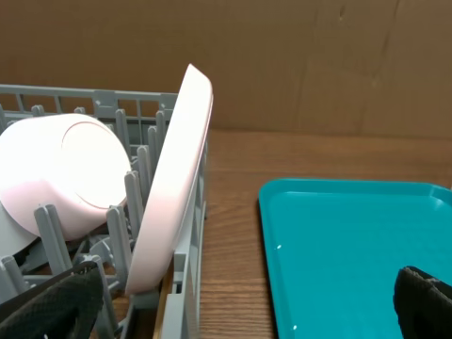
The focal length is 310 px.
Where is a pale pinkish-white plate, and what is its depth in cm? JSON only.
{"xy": [169, 199], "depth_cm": 17.1}
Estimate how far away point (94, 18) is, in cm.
49.8
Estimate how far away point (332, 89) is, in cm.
59.6
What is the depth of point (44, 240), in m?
0.23
